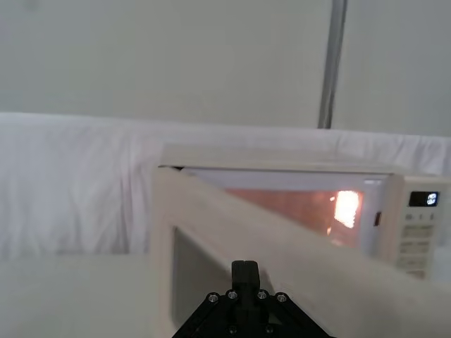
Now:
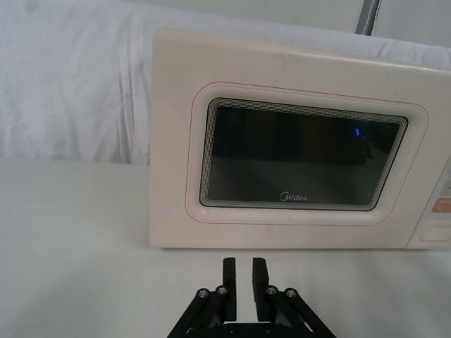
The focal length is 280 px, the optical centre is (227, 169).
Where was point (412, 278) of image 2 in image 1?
out of view
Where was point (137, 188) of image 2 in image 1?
[136, 279]
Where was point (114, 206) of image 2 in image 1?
[117, 299]
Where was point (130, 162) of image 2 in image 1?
[129, 249]
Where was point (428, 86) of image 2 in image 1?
[361, 190]
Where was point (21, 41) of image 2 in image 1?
[40, 155]
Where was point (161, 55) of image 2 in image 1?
[160, 188]
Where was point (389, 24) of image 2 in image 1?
[345, 115]
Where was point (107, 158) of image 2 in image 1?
[107, 248]
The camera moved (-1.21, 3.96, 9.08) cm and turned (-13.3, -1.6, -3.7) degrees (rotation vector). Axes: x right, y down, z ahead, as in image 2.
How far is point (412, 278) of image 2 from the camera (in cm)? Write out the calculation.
Same point in image 1: out of view, so can't triangulate
Estimated depth ~ 35.9 cm
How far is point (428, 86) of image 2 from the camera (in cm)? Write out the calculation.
Same point in image 1: (361, 190)
Lens distortion: small
With the camera's turn undone = (361, 190) rotated by (13.3, 1.6, 3.7) degrees = (372, 134)
Parallax in x = 372 - 428 = -56 px
Pixels from centre = 372 - 227 = 145 px
Depth = (focal length * move right - pixels from centre * move ahead) / parallax = (280 * (-1.21) - 145 * 9.08) / (-56) = (-338.8 - 1316.6) / (-56) = -1655.4 / (-56) = 29.6 cm
